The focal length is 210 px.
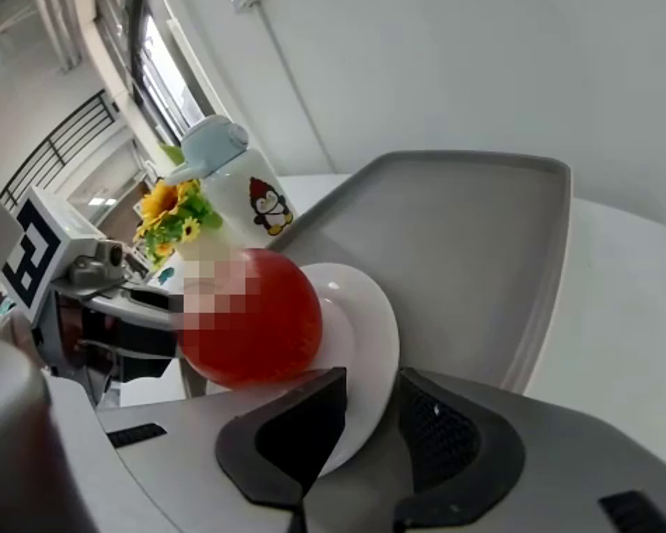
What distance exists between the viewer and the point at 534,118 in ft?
0.600

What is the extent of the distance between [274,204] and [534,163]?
29.8 cm

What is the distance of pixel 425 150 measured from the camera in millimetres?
256

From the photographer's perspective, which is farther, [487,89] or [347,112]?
[347,112]

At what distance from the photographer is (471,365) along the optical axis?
9.1cm

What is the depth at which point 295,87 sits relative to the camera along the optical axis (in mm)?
435

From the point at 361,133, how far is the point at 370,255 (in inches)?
15.18

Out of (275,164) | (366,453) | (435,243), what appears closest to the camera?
(366,453)

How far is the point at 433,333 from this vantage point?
0.374 ft

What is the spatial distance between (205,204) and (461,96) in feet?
1.391

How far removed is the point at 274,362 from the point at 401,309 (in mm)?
86

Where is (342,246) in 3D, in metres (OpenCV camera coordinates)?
(0.010, -0.020, 0.209)

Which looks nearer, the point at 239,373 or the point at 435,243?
the point at 239,373

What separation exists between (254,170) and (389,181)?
0.164m

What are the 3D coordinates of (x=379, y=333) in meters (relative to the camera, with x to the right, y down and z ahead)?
(0.027, 0.040, 0.121)

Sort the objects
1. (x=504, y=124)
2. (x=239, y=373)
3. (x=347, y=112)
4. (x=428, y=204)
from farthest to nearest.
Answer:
(x=347, y=112) → (x=504, y=124) → (x=428, y=204) → (x=239, y=373)

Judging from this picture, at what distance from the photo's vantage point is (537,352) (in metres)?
0.074

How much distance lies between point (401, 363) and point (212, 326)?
11.0cm

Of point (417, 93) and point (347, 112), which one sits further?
point (347, 112)

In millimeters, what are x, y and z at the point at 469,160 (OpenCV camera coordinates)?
(163, -132, 209)

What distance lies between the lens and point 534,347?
76 mm

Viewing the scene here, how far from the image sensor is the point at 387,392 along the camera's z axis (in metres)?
0.104

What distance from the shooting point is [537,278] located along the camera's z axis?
9.5 centimetres
